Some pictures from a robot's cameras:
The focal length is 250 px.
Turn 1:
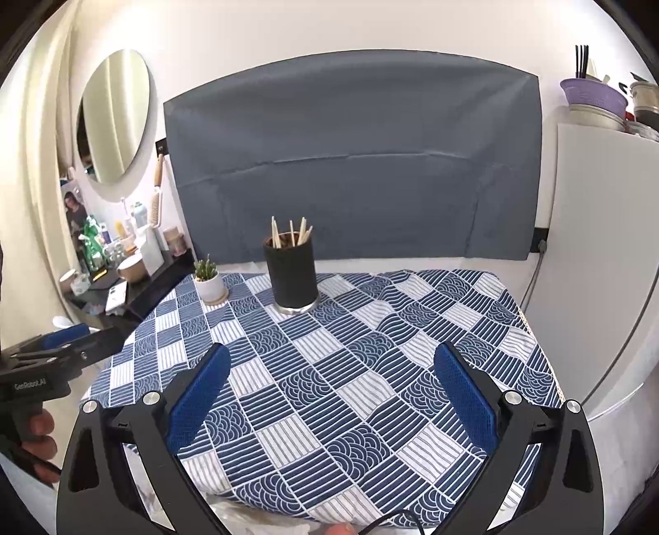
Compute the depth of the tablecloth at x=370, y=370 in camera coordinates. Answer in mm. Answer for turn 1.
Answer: 416 mm.
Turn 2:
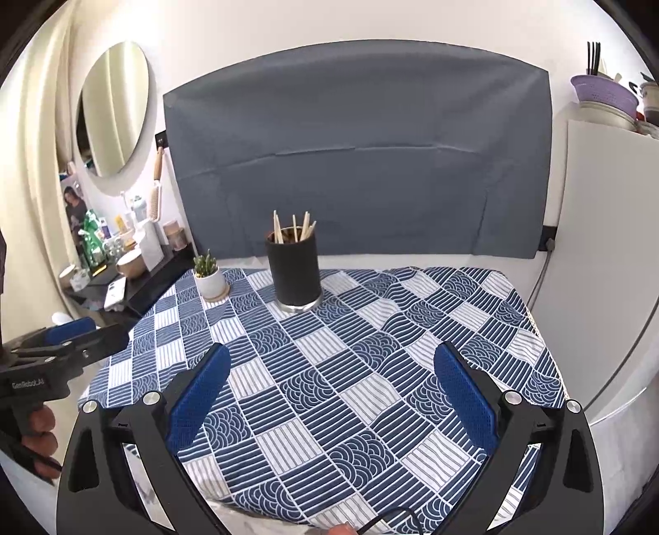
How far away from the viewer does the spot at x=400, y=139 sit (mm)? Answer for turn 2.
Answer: 546 mm.
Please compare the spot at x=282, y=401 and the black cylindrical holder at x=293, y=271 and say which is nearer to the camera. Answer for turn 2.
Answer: The spot at x=282, y=401.
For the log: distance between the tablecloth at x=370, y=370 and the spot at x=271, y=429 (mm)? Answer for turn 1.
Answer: 197 mm.
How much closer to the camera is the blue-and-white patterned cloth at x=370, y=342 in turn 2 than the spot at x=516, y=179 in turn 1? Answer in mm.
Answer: 82 mm.
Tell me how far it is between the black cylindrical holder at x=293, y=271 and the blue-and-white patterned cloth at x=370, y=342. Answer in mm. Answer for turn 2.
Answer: 208 mm.
